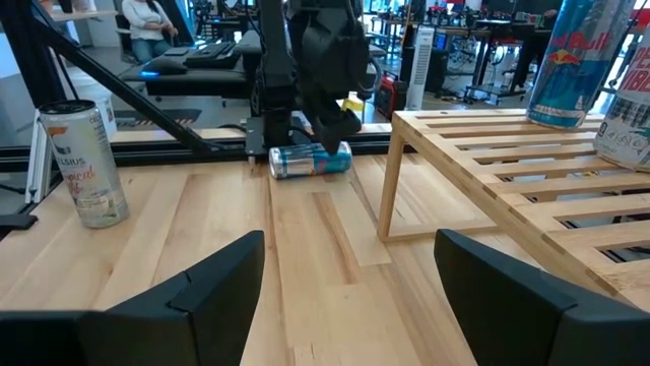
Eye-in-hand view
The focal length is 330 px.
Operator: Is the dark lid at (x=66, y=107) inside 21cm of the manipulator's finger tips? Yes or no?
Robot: No
